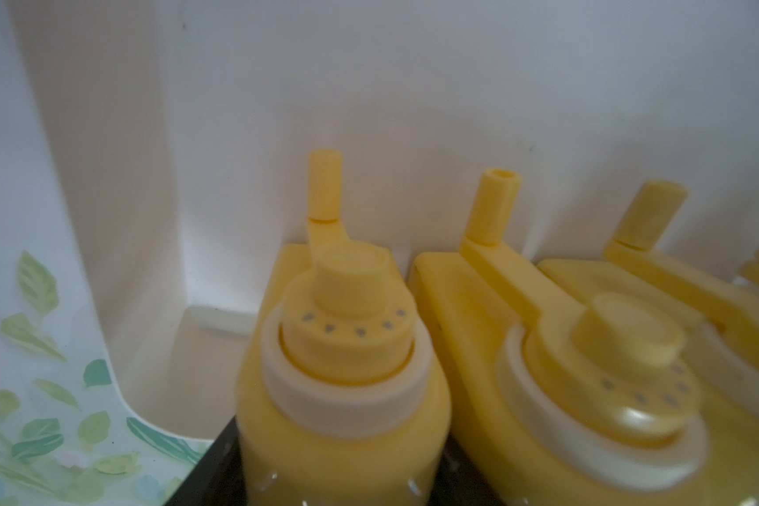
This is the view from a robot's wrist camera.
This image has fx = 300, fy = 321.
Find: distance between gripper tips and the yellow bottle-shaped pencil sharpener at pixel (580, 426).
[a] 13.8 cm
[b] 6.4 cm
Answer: b
